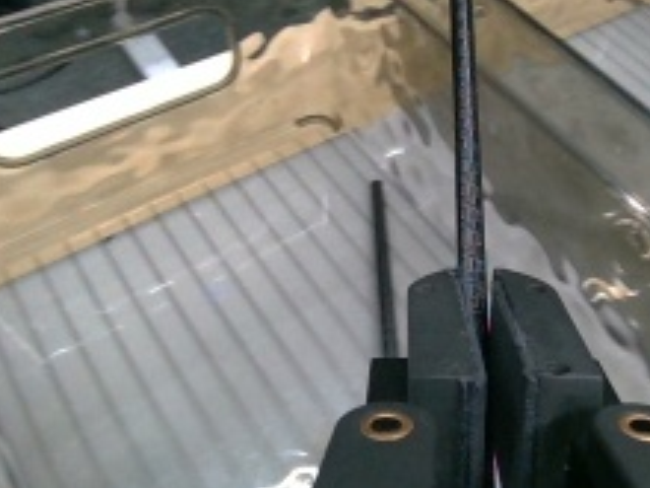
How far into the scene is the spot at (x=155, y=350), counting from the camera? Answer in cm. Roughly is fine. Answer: 21 centimetres.
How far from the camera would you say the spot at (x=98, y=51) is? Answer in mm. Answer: 207 millimetres.
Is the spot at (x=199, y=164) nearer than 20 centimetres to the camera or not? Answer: No.
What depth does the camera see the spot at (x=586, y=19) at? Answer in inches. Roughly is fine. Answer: 12 inches.
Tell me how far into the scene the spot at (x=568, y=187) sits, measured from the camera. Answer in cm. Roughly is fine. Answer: 16 centimetres.
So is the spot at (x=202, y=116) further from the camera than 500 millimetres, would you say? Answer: No.
